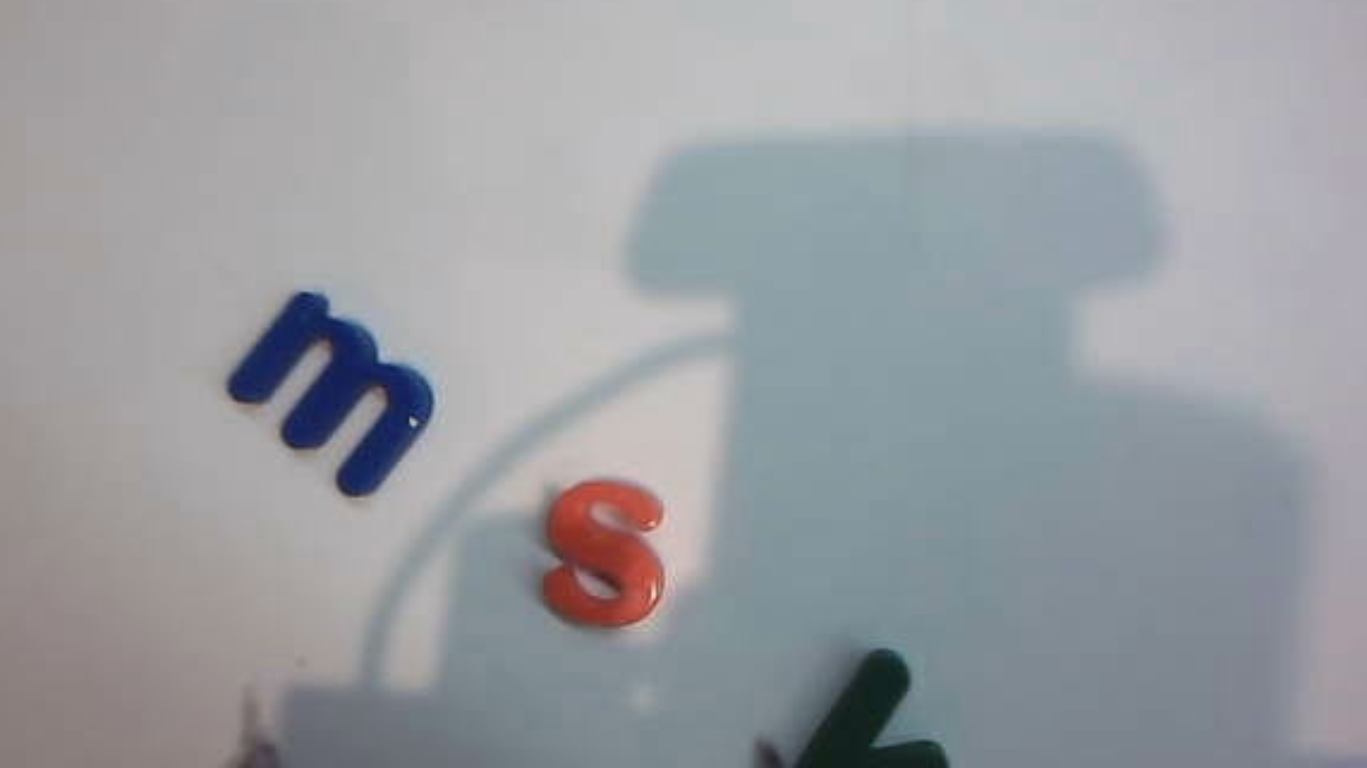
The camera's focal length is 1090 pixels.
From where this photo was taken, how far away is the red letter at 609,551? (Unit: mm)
The depth is 178 millimetres.
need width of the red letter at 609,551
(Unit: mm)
About 16 millimetres across.
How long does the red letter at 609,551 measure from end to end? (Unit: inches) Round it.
Somewhere around 1 inch.
